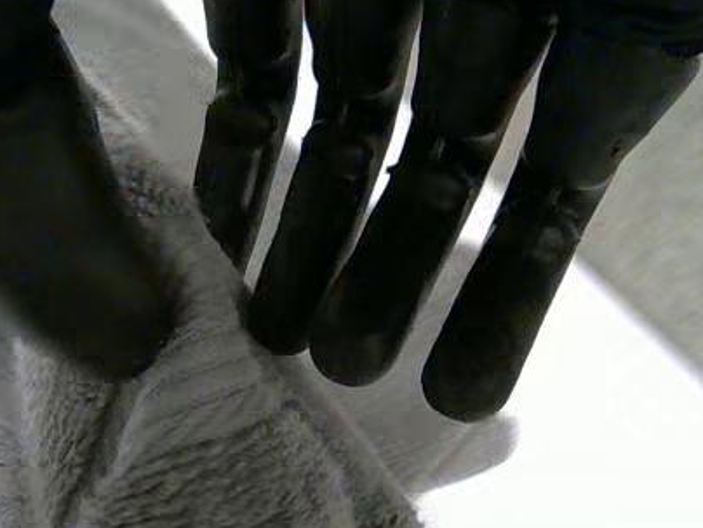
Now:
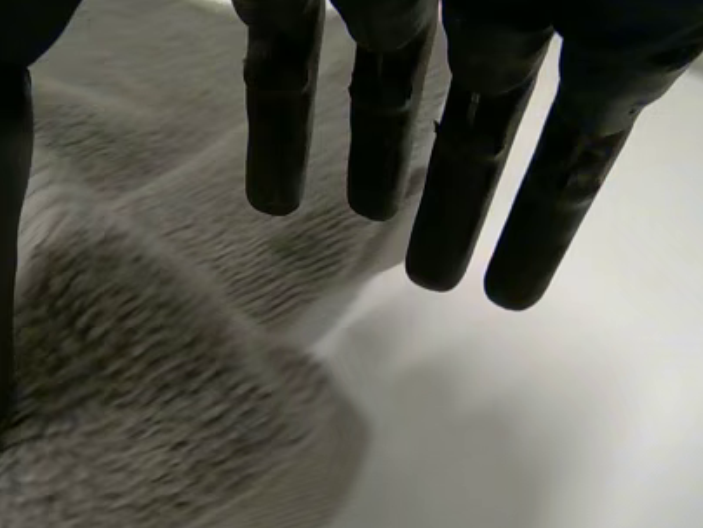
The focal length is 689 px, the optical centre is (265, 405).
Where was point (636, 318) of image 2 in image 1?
out of view
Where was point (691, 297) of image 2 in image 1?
out of view
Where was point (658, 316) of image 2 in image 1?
out of view
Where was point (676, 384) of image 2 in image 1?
out of view
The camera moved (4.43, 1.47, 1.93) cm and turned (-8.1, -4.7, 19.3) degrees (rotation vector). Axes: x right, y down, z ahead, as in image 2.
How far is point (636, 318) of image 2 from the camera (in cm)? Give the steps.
Same point in image 1: out of view, so can't triangulate
Estimated depth ≈ 24.6 cm
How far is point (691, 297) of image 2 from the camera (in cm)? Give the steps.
Same point in image 1: out of view, so can't triangulate
Estimated depth ≈ 26.7 cm
